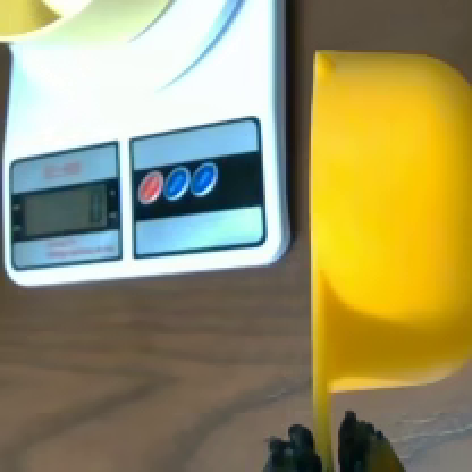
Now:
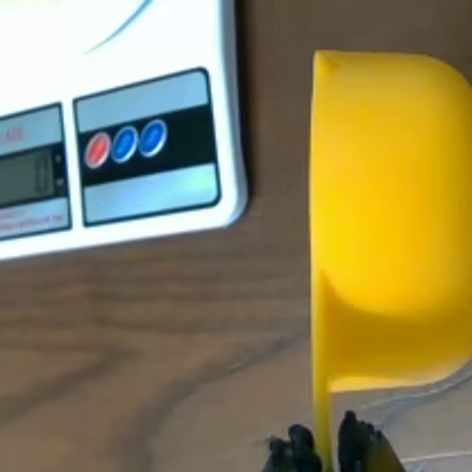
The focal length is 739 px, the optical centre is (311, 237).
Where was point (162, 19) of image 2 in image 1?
[220, 68]
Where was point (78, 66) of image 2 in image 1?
[138, 109]
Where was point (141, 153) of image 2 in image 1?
[192, 192]
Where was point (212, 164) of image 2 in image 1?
[259, 207]
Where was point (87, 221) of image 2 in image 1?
[136, 253]
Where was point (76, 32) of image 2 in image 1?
[136, 78]
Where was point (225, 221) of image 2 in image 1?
[268, 260]
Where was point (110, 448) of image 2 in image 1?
[146, 469]
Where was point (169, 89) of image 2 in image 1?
[222, 135]
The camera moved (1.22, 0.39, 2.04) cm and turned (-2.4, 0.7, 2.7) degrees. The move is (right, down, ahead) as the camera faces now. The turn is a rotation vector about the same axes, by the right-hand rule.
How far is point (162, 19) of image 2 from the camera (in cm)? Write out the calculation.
In image 1: (220, 68)
Lens distortion: small
Corrected for the turn = (220, 68) rotated by (2.4, -0.7, -2.7) degrees = (201, 40)
Parallax in x = 201 - 162 = 39 px
Pixels from centre = 201 - 311 = -110 px
Depth = (focal length * move right - pixels from centre * move ahead) / parallax = (739 * 1.22 - (-110) * 2.04) / 39 = (901.58 - (-224.4)) / 39 = 1125.98 / 39 = 28.9 cm
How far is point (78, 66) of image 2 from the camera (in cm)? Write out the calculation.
In image 1: (138, 109)
Lens distortion: small
Corrected for the turn = (138, 109) rotated by (2.4, -0.7, -2.7) degrees = (120, 85)
Parallax in x = 120 - 78 = 42 px
Pixels from centre = 120 - 311 = -191 px
Depth = (focal length * move right - pixels from centre * move ahead) / parallax = (739 * 1.22 - (-191) * 2.04) / 42 = (901.58 - (-389.64)) / 42 = 1291.22 / 42 = 30.7 cm
